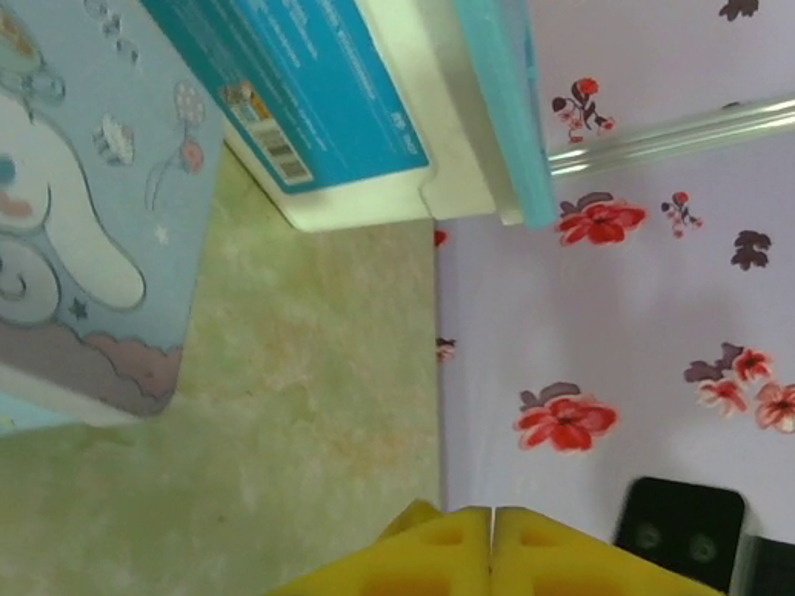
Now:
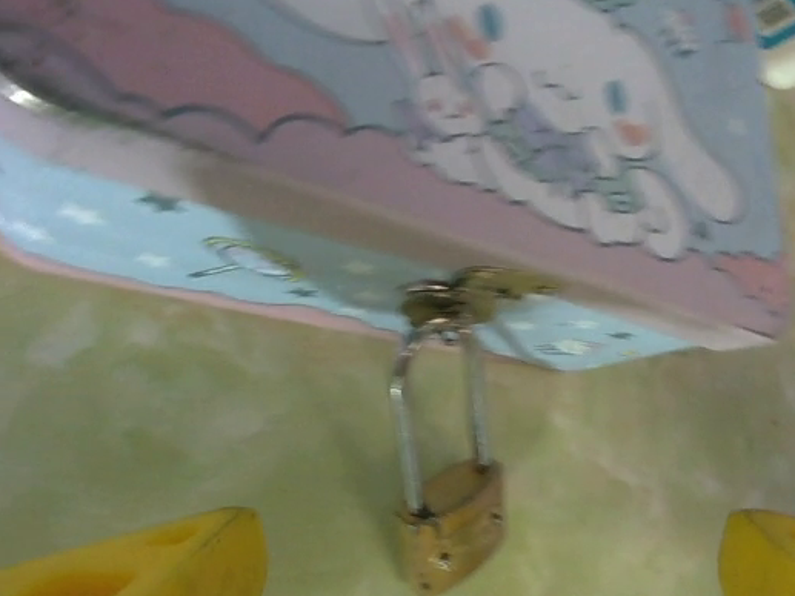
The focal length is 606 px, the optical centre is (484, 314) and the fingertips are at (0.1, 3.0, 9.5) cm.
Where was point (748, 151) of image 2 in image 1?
[169, 257]
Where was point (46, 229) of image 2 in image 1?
out of view
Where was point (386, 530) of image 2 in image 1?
out of view
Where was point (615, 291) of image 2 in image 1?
out of view
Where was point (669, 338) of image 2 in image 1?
[38, 408]
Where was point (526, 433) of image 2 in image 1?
out of view
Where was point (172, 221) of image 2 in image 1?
out of view
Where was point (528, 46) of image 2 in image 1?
out of view
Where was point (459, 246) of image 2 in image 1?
out of view
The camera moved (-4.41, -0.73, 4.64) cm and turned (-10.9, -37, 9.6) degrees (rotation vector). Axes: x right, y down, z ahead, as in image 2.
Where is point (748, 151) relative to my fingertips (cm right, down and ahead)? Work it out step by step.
Match in image 1: (169, 257)
Lens distortion: small
With the camera's turn undone = (169, 257) rotated by (10.9, 37, -9.6) degrees = (568, 164)
Disparity in x = 568 - 748 = -180 px
Pixels from centre = 568 - 484 = 84 px
Depth = (focal length × move right - pixels from centre × move ahead) / disparity = (606 × (-4.41) - 84 × 4.64) / (-180) = (-2672.46 - 389.76) / (-180) = -3062.22 / (-180) = 17.0 cm
Right of the camera = (x - centre x) × depth / focal length = (748 - 484) × 17.0 / 606 = 7.4 cm
Down from the camera = (y - centre y) × depth / focal length = (151 - 314) × 17.0 / 606 = -4.6 cm
Offset = (right, down, depth) - fingertips = (7.4, -4.6, 17.0) - (0.1, 3.0, 9.5) = (7.3, -7.6, 7.5) cm
Between the fingers? no
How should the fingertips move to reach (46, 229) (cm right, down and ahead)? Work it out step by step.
Match in image 1: out of view, so can't triangulate
Estimated depth ≈ 10.5 cm
Right of the camera = (x - centre x) × depth / focal length = (46 - 484) × 10.5 / 606 = -7.6 cm
Down from the camera = (y - centre y) × depth / focal length = (229 - 314) × 10.5 / 606 = -1.5 cm
Offset = (right, down, depth) - fingertips = (-7.6, -1.5, 10.5) - (0.1, 3.0, 9.5) = (-7.7, -4.5, 1.0) cm
Between the fingers? no
